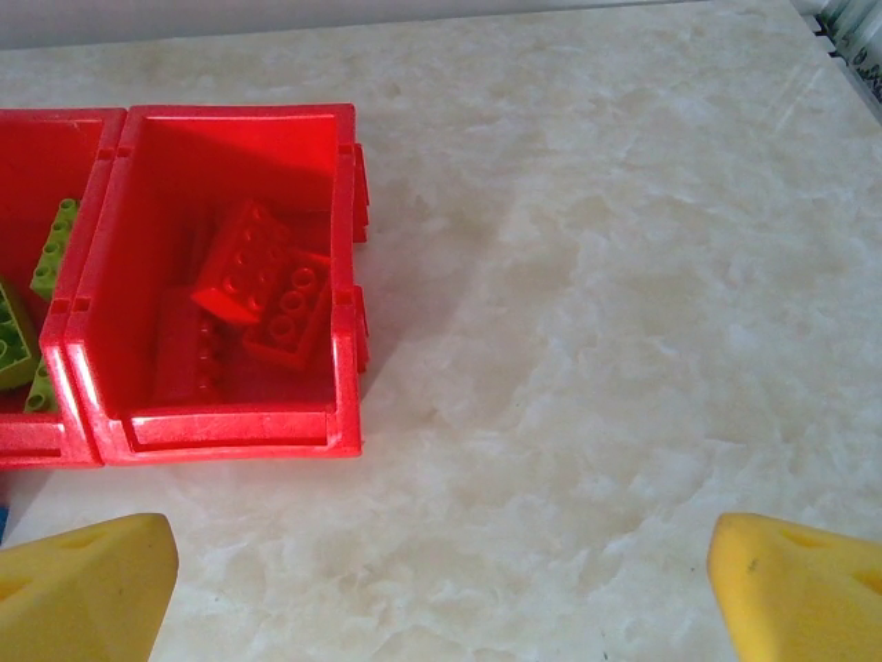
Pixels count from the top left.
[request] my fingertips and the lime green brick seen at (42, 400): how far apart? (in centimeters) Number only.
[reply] 27.0
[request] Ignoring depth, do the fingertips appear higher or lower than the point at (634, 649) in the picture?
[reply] higher
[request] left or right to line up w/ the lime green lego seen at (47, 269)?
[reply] left
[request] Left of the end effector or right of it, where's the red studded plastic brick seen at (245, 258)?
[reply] left
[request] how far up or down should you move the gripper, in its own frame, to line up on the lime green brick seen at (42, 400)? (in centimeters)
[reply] down: 7.5
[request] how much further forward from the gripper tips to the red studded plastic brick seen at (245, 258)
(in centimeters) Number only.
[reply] 20.2
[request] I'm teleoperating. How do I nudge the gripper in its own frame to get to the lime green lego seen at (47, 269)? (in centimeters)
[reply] left: 22.2 / down: 2.5 / forward: 22.1
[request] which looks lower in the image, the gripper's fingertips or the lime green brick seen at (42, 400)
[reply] the gripper's fingertips
